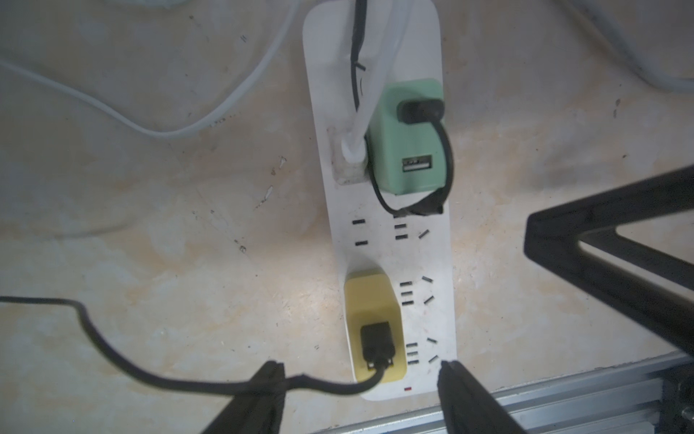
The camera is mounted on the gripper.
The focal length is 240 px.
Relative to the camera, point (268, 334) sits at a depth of 18.0 cm.
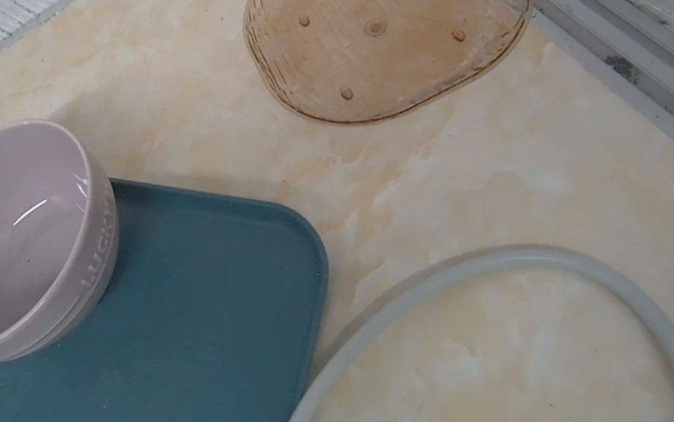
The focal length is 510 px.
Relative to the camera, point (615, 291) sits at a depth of 23.1 cm.
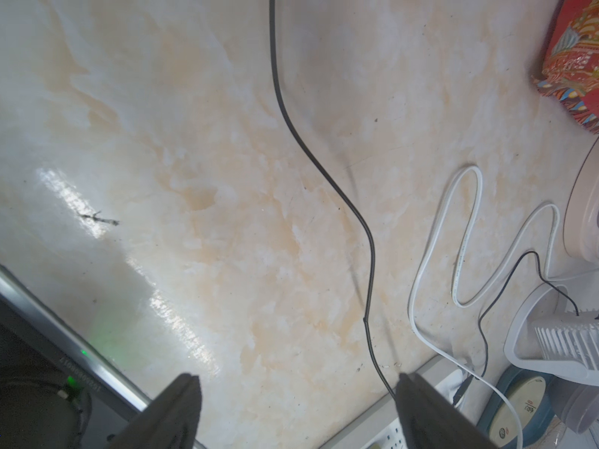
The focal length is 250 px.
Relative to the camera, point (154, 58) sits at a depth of 12.9 cm.
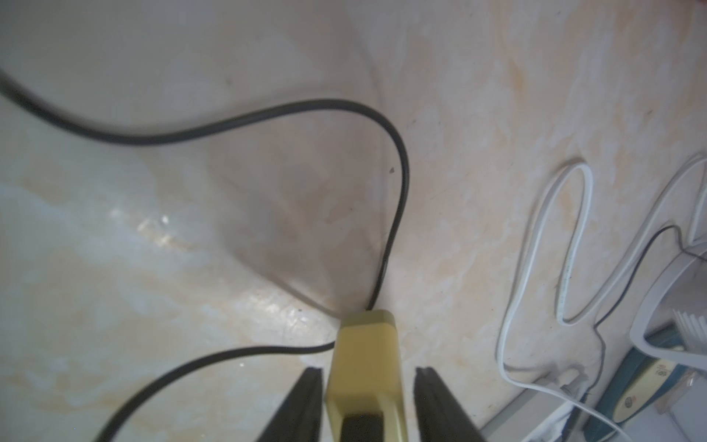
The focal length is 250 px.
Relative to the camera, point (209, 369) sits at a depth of 11.0 cm.
